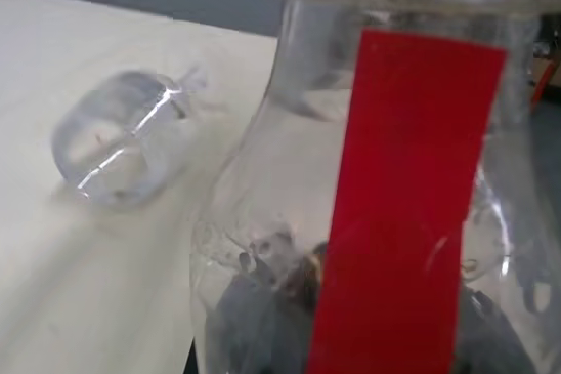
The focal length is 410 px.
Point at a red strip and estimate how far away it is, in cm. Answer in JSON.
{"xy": [380, 361], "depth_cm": 6.4}
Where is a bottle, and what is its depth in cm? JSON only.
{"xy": [382, 286], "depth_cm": 6.3}
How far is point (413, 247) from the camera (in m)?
0.062
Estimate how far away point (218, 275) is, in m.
0.094
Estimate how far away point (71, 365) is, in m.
0.161
